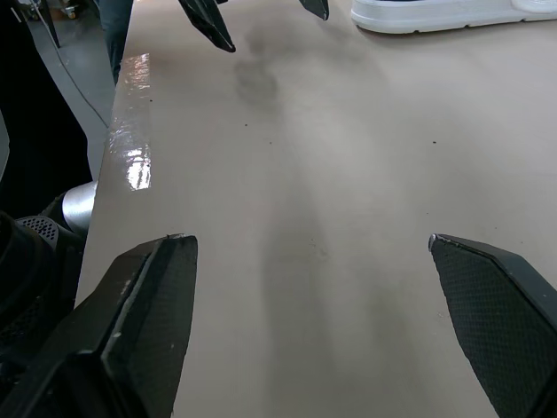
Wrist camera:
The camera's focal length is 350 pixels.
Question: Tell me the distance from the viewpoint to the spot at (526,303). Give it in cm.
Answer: 6.3 centimeters

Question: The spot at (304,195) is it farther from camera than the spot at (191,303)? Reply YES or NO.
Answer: YES

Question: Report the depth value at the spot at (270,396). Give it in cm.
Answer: 11.6 centimeters

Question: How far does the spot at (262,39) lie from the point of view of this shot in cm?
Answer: 29.8 centimeters

